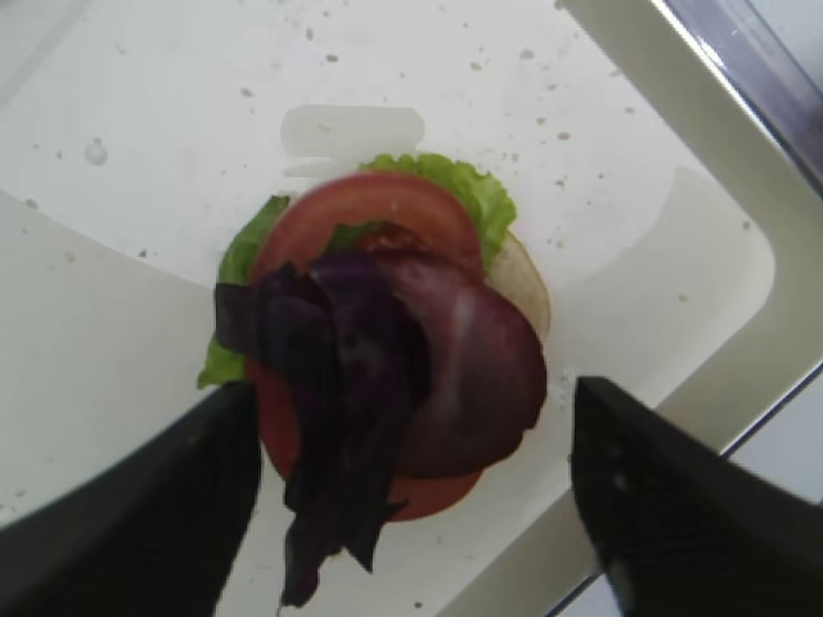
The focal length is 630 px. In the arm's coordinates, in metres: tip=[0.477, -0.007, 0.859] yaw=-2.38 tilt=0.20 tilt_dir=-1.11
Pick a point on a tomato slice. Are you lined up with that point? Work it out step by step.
Tomato slice: at (364, 216)
Spot straight below the gripper: (412, 393)
Offset right in the image: about -0.009 m
Offset up in the image: about 0.037 m
Image right, in the arm's axes = (cos(yaw), sin(yaw)) = (cos(-2.38), sin(-2.38)) = (-0.724, -0.690)
Image up, in the arm's axes = (-sin(yaw), cos(yaw)) = (0.690, -0.724)
Move = offset right * image right + offset up * image up = -0.009 * (-0.724, -0.690) + 0.037 * (0.690, -0.724) = (0.032, -0.021) m
New position = tip + move = (0.477, -0.007) + (0.032, -0.021) = (0.509, -0.028) m
Distance to move = sqrt(0.032^2 + (-0.021)^2) = 0.038 m
Lined up (within 0.02 m)? 0.038 >= 0.02, so no
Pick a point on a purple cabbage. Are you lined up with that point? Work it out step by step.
Purple cabbage: at (387, 372)
Spot straight below the gripper: (412, 393)
Offset right in the image: about -0.005 m
Offset up in the image: about 0.006 m
Image right, in the arm's axes = (cos(yaw), sin(yaw)) = (cos(-2.38), sin(-2.38)) = (-0.724, -0.690)
Image up, in the arm's axes = (-sin(yaw), cos(yaw)) = (0.690, -0.724)
Move = offset right * image right + offset up * image up = -0.005 * (-0.724, -0.690) + 0.006 * (0.690, -0.724) = (0.008, -0.001) m
New position = tip + move = (0.477, -0.007) + (0.008, -0.001) = (0.485, -0.008) m
Distance to move = sqrt(0.008^2 + (-0.001)^2) = 0.008 m
Lined up (within 0.02 m)? 0.008 < 0.02, so yes
